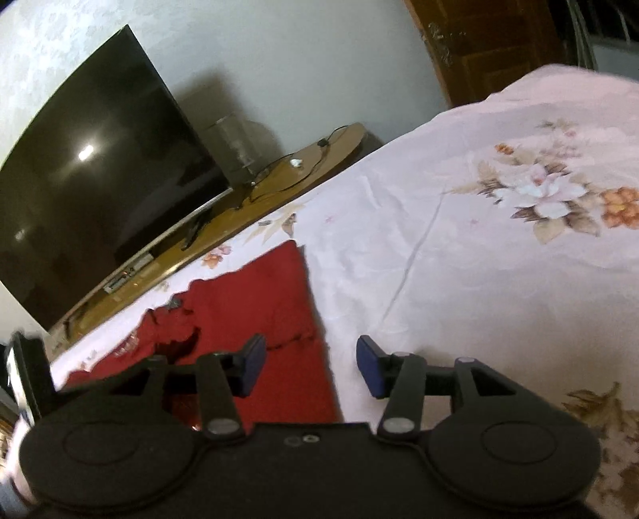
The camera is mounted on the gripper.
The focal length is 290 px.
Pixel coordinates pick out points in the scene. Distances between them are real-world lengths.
Pixel (129, 102) to pixel (522, 84), how far? A rough figure will do. Spell it out.
One hundred eight centimetres
Pixel (243, 68) — depth? A rough figure will do. Spell it out.
Ninety-one centimetres
How far is pixel (243, 68) from pixel (336, 34)? A rough figure will do. Spell it out.
Forty centimetres
Would you say pixel (332, 401) or pixel (336, 34) is farther from the camera?
Pixel (336, 34)
Tell me the distance from the camera to pixel (129, 102). A rough figure will do. Spell it out.
Sixty-seven centimetres
Which lies at a shorter distance from the camera: pixel (522, 84) or pixel (125, 279)?
Pixel (522, 84)
